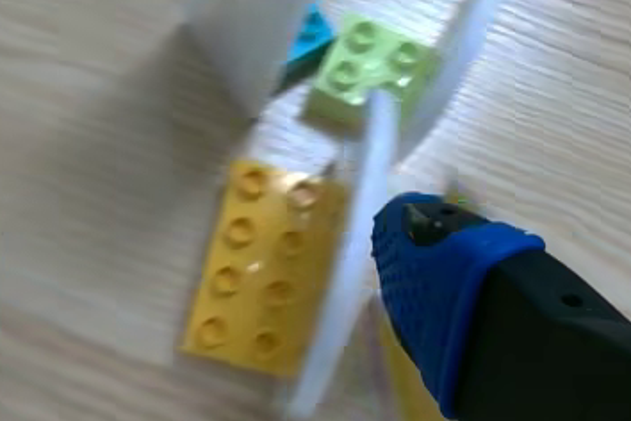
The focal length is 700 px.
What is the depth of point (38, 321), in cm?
23.6
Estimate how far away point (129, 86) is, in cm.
25.6
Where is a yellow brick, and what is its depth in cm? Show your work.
Location: (257, 266)
Endpoints: (237, 366), (294, 169)
Size in pixels = sqrt((294 - 237)^2 + (366 - 169)^2) = 205 px
Actual size ≈ 6.8 cm
Distance = focal length * actual size / size in pixels = 700 * 6.8 / 205 = 23.2 cm
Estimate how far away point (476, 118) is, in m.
0.26
